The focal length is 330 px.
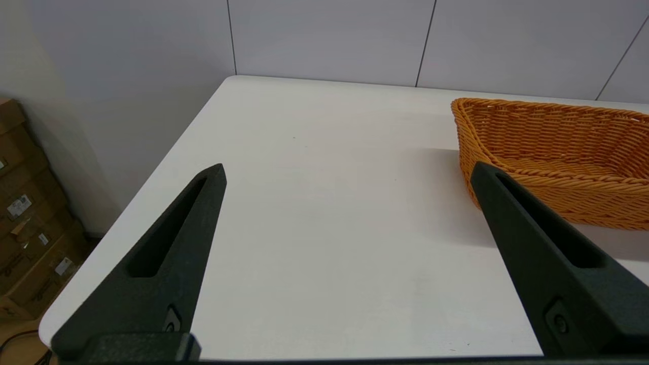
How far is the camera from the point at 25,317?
0.965 m

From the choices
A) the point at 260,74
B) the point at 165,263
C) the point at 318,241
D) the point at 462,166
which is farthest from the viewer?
the point at 260,74

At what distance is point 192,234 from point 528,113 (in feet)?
1.702

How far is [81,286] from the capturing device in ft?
0.973

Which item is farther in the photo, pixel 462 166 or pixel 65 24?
pixel 65 24

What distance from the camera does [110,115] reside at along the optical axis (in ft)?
2.614

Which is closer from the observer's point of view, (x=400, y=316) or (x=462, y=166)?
(x=400, y=316)

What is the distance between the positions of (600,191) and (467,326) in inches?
8.24

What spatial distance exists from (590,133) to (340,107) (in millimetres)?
398

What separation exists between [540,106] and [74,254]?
1403 millimetres

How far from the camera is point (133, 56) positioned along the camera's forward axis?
0.697m

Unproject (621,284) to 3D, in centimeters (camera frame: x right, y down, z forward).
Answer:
(6.4, 2.1, 7.1)

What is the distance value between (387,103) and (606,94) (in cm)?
50.8

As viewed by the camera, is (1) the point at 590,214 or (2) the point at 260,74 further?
(2) the point at 260,74

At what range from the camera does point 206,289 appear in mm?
304

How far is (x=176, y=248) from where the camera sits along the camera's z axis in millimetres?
81

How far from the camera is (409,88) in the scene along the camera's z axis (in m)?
0.714

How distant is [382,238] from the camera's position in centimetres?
37.0

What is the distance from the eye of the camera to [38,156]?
0.933 meters

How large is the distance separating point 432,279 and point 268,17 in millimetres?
570

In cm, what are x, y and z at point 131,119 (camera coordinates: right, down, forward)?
(-48.9, -16.5, 80.0)

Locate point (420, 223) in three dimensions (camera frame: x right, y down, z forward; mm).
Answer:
(110, 44, 394)

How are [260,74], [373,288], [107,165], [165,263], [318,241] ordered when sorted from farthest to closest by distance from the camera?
[107,165]
[260,74]
[318,241]
[373,288]
[165,263]
